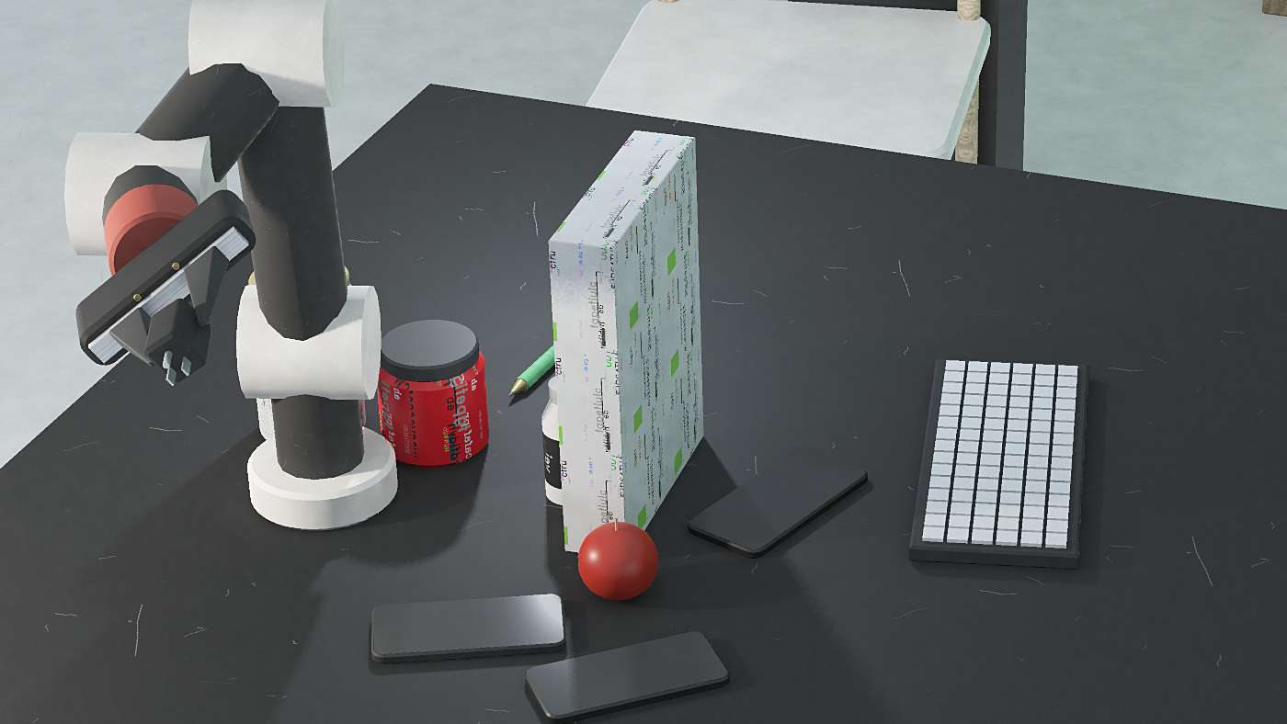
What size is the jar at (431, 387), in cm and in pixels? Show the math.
True size ≈ 12.3 cm
Opposite edges: (427, 320), (436, 467)
Apparent size = √((436 − 427)² + (467 − 320)²) = 147 px
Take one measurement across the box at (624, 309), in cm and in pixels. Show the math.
True size ≈ 29.3 cm
Opposite edges: (620, 148), (631, 523)
Apparent size = √((631 − 620)² + (523 − 148)²) = 375 px
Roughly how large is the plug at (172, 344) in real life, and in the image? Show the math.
True size ≈ 4.0 cm
Opposite edges: (152, 362), (198, 323)
Apparent size = √((198 − 152)² + (362 − 323)²) = 60 px
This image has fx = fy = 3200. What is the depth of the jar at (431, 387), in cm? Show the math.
Depth = focal length × true size / apparent size = 3200 × 12.3 / 147 = 267.8 cm
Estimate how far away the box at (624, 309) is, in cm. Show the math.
Depth = focal length × true size / apparent size = 3200 × 29.3 / 375 = 250.0 cm
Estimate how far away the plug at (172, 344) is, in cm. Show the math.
Depth = focal length × true size / apparent size = 3200 × 4.0 / 60 = 213.3 cm
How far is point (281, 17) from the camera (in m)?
2.32
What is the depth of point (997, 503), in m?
2.53
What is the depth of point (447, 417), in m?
2.61
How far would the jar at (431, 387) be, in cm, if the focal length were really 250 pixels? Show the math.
Depth = focal length × true size / apparent size = 250 × 12.3 / 147 = 20.9 cm
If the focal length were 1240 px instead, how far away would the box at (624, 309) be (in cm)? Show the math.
Depth = focal length × true size / apparent size = 1240 × 29.3 / 375 = 96.9 cm
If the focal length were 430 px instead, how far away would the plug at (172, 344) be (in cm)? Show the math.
Depth = focal length × true size / apparent size = 430 × 4.0 / 60 = 28.7 cm
